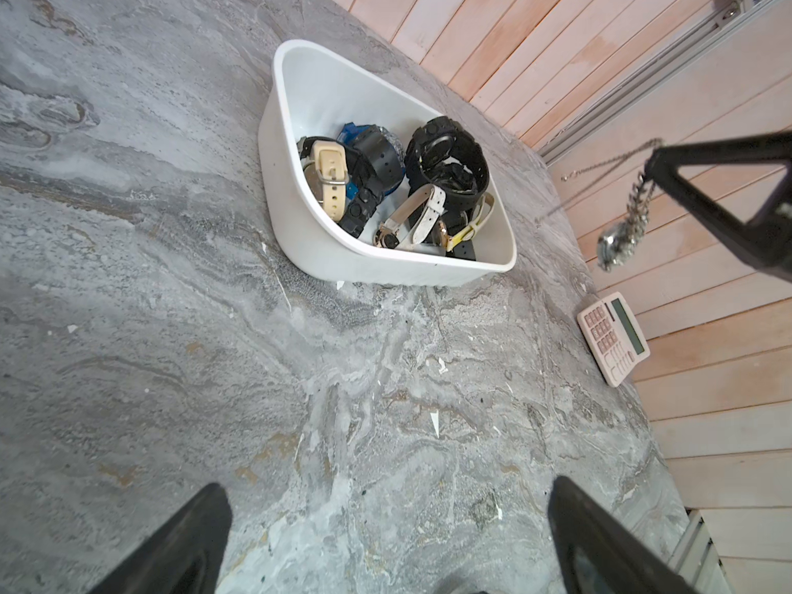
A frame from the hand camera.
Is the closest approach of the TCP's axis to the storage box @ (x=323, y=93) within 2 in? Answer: Nope.
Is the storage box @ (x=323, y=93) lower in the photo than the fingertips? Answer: Nope.
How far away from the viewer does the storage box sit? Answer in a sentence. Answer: The depth at the storage box is 10.9 in.
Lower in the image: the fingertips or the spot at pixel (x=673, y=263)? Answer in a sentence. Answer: The fingertips are lower in the image.
